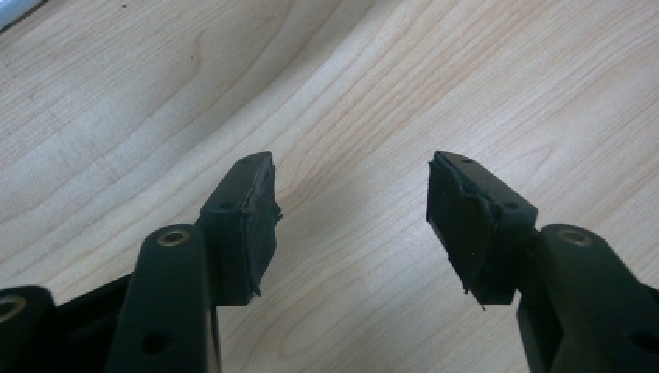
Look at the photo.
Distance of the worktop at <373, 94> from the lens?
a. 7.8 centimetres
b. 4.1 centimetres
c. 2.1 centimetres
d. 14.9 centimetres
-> d
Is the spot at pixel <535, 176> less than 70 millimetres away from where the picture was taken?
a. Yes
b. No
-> b
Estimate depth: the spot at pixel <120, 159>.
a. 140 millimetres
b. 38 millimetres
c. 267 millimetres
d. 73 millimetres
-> a
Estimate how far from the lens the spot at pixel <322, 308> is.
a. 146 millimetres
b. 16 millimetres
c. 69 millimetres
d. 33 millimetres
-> a
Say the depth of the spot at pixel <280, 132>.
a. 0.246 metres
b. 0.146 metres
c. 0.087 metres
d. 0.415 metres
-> b
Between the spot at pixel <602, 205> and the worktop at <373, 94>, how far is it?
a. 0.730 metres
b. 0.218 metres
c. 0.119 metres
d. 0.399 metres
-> c
